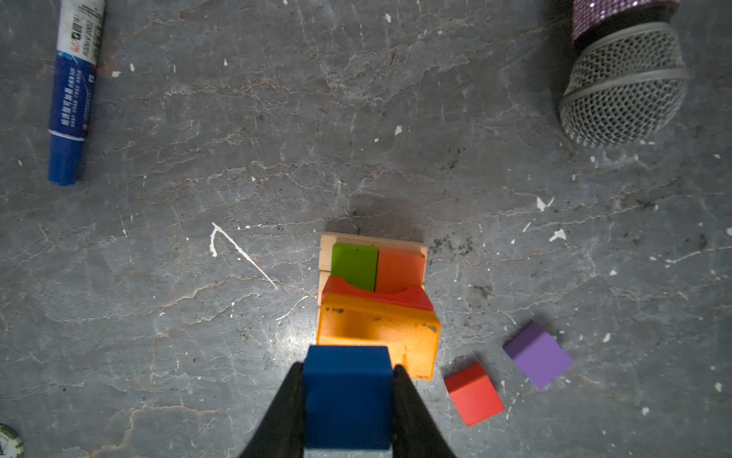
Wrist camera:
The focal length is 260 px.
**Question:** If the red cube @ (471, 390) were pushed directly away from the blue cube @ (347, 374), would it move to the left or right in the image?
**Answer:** right

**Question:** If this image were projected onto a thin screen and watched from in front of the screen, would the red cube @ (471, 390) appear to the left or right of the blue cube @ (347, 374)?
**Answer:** right

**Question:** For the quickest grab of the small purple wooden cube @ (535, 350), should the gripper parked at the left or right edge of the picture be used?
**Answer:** right

